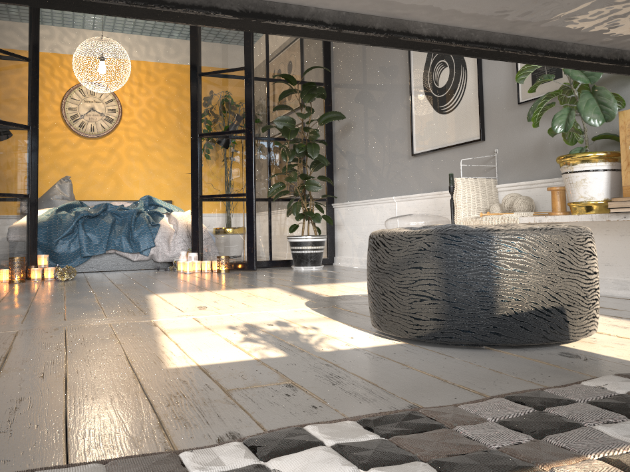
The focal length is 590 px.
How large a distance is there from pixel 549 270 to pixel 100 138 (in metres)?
6.85

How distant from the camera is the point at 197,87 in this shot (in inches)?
205

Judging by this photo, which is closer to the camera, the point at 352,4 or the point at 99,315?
the point at 352,4

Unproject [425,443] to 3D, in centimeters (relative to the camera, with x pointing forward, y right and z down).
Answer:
(91, 17, 31)

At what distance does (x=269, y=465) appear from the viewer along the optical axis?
841 mm

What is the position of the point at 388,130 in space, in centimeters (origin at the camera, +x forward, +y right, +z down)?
(480, 60, -87)

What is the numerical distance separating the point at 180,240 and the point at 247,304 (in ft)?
9.55

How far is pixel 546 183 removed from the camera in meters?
3.23

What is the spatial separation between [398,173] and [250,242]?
1.38 meters

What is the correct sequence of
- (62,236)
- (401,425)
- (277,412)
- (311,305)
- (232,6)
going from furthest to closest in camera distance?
1. (62,236)
2. (311,305)
3. (277,412)
4. (401,425)
5. (232,6)

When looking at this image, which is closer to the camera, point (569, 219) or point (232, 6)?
point (232, 6)

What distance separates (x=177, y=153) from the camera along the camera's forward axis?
7.82 meters

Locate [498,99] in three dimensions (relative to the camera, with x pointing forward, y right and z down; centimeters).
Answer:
(357, 113, -84)

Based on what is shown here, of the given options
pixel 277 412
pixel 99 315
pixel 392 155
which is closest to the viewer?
pixel 277 412

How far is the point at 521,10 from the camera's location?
30 cm

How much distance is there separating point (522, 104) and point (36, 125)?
3.73 m

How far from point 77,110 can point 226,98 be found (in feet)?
10.2

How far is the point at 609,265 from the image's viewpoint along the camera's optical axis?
9.51 ft

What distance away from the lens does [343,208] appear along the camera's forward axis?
560 centimetres

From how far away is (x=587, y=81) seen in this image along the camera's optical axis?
2.45 m

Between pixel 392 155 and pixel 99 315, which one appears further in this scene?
pixel 392 155

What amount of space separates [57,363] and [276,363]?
1.93 feet

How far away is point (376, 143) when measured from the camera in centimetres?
499
